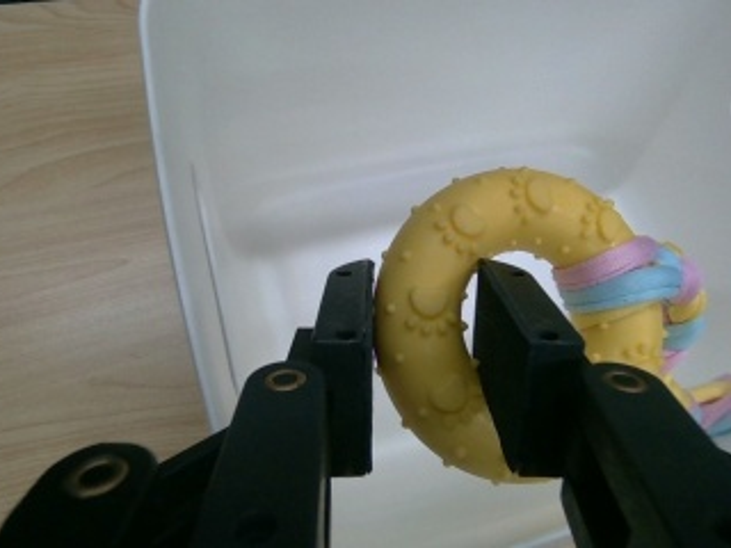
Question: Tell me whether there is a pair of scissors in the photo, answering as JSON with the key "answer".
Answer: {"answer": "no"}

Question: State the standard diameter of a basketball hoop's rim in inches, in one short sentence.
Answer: A standard basketball rim is 18 inches in diameter.

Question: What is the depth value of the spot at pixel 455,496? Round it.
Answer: 24 centimeters

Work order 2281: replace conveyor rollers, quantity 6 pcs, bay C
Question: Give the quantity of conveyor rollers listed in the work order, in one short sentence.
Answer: The work order lists 6 pcs of conveyor rollers.

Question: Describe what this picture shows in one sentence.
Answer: Two black gripper fingers hold a yellow ring-shaped toy with raised paw prints and pink and blue cords over a white container on a wood-grain surface.

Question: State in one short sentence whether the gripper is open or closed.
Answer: The gripper is partly closed, with its fingers on either side of one part of the ring.

